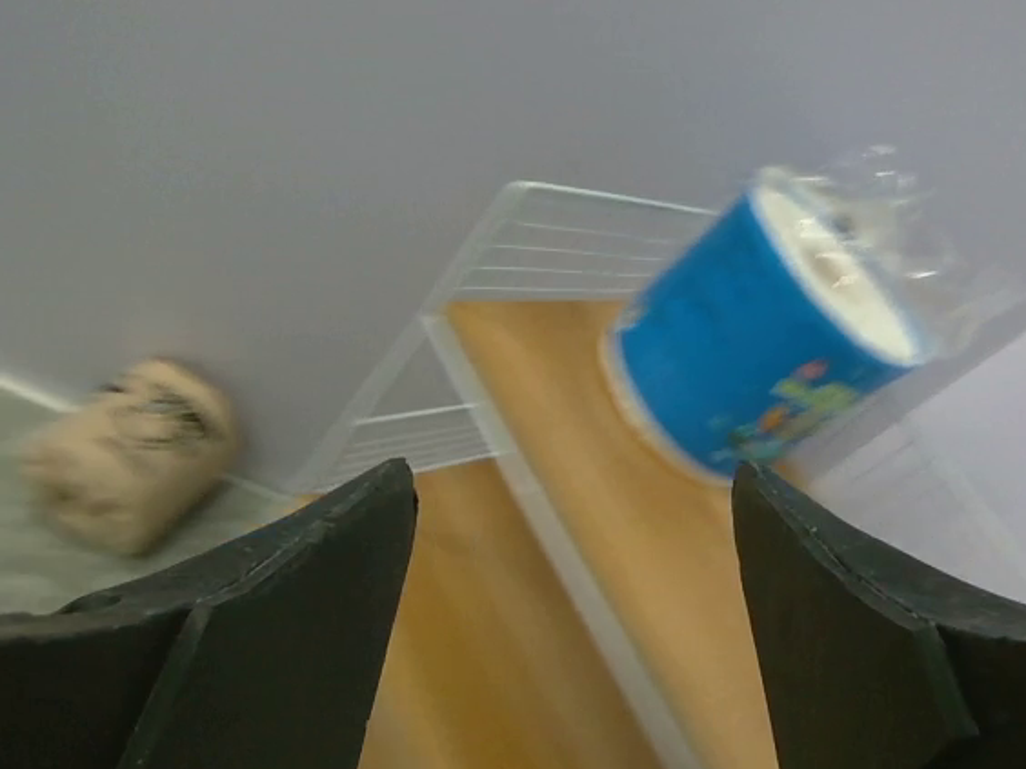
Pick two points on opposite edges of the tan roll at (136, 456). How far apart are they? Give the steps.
Actual span ≈ 10.6 cm
Opposite edges: (86, 407), (189, 509)
Span in pixels = √((189 - 86)² + (509 - 407)²) = 145 px
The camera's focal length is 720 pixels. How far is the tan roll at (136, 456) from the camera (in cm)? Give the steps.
Depth = focal length × actual span / span in pixels = 720 × 10.6 / 145 = 52.6 cm
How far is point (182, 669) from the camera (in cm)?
6.7
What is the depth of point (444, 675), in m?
0.38
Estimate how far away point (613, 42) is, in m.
0.40
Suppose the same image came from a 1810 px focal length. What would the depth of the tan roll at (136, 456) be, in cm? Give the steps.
Depth = focal length × actual span / span in pixels = 1810 × 10.6 / 145 = 132.3 cm
